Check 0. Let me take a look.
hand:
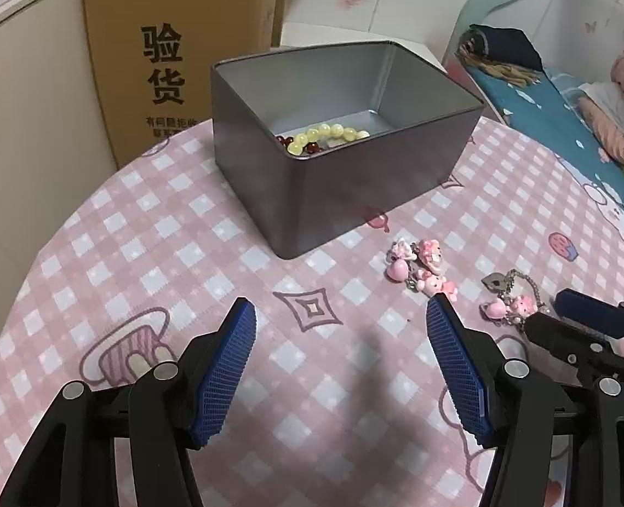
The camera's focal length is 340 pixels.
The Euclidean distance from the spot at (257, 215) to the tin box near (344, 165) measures 6.2 cm.
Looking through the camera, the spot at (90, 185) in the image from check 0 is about 82.0 cm away.
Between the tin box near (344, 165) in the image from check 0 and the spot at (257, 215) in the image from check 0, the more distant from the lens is the spot at (257, 215) in the image from check 0.
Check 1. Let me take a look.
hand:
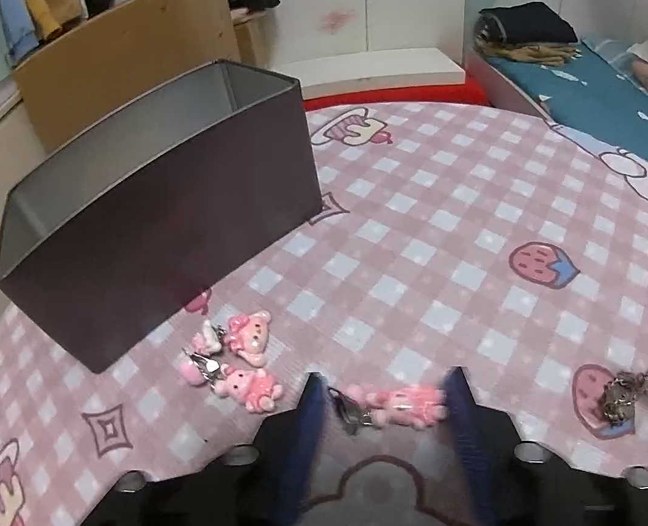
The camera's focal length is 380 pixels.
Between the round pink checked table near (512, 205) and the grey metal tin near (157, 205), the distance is 16.5 cm.
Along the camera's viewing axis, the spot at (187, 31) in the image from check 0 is 60.6 cm out.
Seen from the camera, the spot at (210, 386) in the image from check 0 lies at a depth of 8.0 cm.
